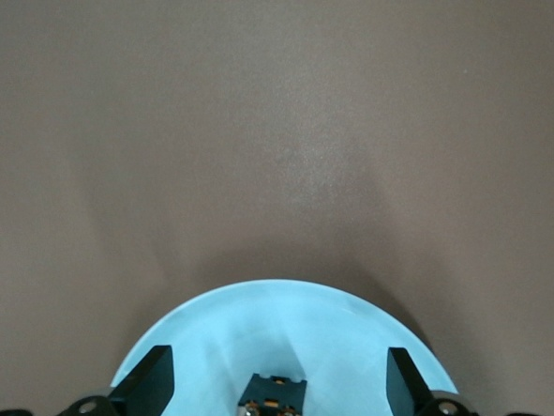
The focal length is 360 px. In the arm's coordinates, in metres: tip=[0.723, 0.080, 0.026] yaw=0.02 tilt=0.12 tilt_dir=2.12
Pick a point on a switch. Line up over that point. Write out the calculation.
Switch: pixel (273, 410)
Spot straight below the gripper: (285, 350)
Gap right in the picture ≈ -0.003 m
Gap up in the picture ≈ -0.020 m
Picture right, in the arm's axes = (cos(yaw), sin(yaw)) = (cos(0.02), sin(0.02)) = (1.000, 0.020)
Picture up, in the arm's axes = (-sin(yaw), cos(yaw)) = (-0.020, 1.000)
Move = gap right × picture right + gap up × picture up = -0.003 × (1.000, 0.020) + (-0.020) × (-0.020, 1.000) = (-0.003, -0.020) m
Goal = tip + move = (0.723, 0.080) + (-0.003, -0.020) = (0.720, 0.060) m
Distance to move = √((-0.003)² + (-0.020)²) = 0.02022 m
Lined up before the move (within 0.02 m)? 0.02022 ≥ 0.02, so no
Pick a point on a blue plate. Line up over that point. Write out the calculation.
Blue plate: pixel (281, 319)
Spot straight below the gripper: (285, 350)
Gap right in the picture ≈ -0.002 m
Gap up in the picture ≈ 0.016 m
Picture right, in the arm's axes = (cos(yaw), sin(yaw)) = (cos(0.02), sin(0.02)) = (1.000, 0.020)
Picture up, in the arm's axes = (-sin(yaw), cos(yaw)) = (-0.020, 1.000)
Move = gap right × picture right + gap up × picture up = -0.002 × (1.000, 0.020) + 0.016 × (-0.020, 1.000) = (-0.002, 0.016) m
Goal = tip + move = (0.723, 0.080) + (-0.002, 0.016) = (0.721, 0.096) m
Distance to move = √((-0.002)² + 0.016²) = 0.016 m
Lined up before the move (within 0.02 m)? 0.016 < 0.02, so yes
